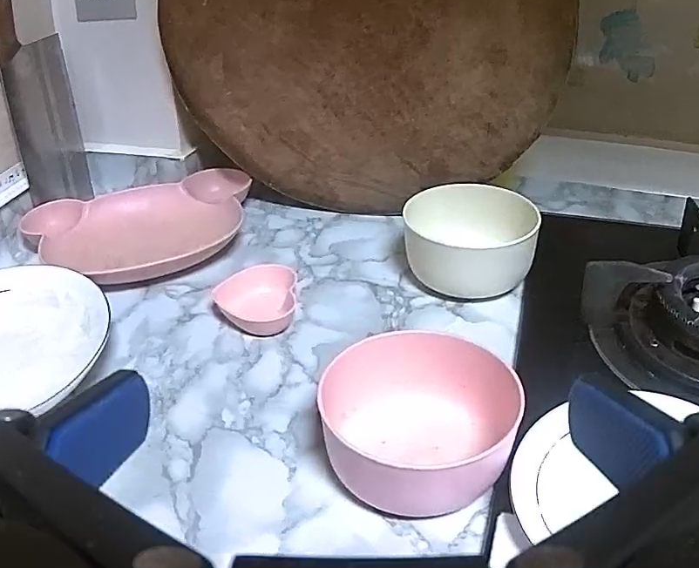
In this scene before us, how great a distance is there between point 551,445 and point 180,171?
46.7 cm

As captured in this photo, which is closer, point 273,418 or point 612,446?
point 612,446

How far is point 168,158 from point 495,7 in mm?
362

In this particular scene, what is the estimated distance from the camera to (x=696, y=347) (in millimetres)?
399

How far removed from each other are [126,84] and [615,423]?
24.79 inches

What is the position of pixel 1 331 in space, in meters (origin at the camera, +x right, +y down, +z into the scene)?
(-0.289, 0.045, 0.486)

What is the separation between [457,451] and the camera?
1.241 ft

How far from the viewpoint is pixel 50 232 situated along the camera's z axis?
59.0 centimetres

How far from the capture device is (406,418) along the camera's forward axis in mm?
408

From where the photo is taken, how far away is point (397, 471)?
0.310 meters

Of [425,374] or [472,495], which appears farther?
[425,374]

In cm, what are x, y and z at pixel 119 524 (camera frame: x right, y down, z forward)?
(-2.5, 2.7, 6.5)

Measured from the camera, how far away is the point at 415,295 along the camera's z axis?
52.3 cm

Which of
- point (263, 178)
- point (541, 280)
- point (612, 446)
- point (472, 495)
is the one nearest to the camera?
point (612, 446)

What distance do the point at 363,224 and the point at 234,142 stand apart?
0.492 ft

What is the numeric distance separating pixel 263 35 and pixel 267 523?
1.342 feet

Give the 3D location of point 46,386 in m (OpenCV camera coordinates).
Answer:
(-0.219, 0.078, 0.432)

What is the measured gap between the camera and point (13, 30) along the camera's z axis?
1.728 ft

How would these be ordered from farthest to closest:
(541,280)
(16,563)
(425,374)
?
(541,280) → (425,374) → (16,563)

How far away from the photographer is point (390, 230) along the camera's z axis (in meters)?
0.610

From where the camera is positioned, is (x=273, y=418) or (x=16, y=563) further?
(x=273, y=418)

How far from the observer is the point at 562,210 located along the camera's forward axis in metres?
0.632

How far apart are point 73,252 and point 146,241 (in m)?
0.072
